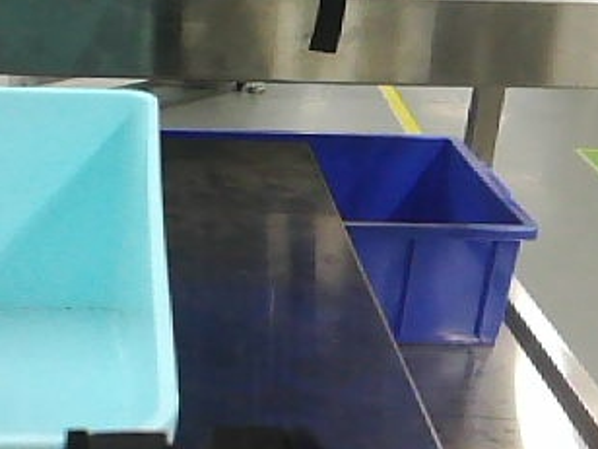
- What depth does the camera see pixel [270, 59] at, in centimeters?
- 62.2 cm
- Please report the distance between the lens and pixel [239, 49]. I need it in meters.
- 0.616 m
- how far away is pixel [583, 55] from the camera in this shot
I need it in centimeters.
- 65.5 cm
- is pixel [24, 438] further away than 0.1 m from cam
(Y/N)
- Y
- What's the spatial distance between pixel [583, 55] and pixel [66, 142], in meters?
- 0.396 m
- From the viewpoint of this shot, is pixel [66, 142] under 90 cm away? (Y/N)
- Y
